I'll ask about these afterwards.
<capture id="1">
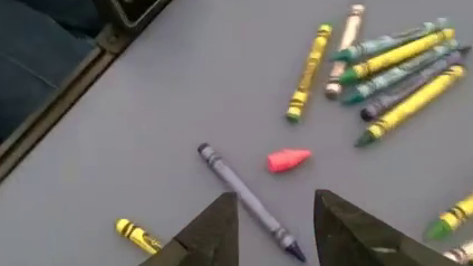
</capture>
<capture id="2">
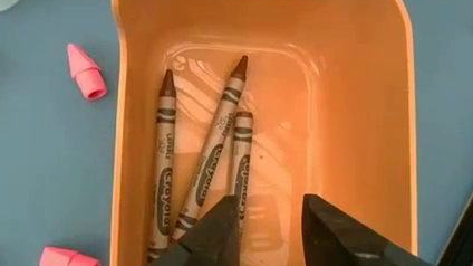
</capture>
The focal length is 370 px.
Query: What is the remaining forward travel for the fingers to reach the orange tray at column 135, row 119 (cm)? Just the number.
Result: 4.2
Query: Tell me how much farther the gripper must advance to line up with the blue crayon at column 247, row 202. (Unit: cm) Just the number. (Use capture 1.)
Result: 9.6
